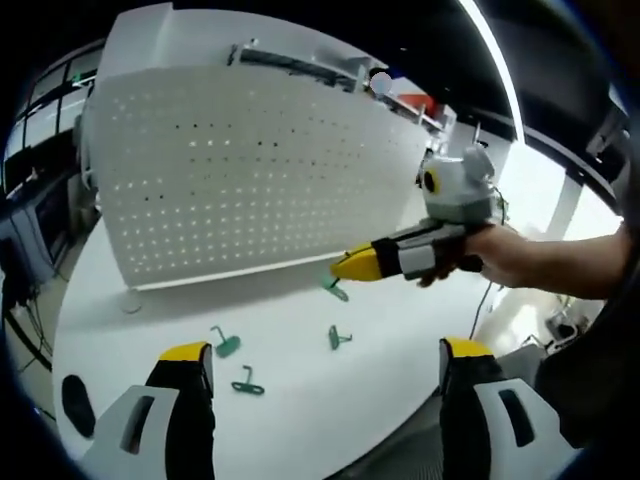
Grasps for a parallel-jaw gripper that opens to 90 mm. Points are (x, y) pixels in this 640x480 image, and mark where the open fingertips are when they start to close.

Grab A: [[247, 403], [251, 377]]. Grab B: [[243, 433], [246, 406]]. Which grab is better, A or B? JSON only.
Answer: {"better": "A", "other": "misses"}

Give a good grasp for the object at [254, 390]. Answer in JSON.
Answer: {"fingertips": [[246, 399], [249, 379]]}

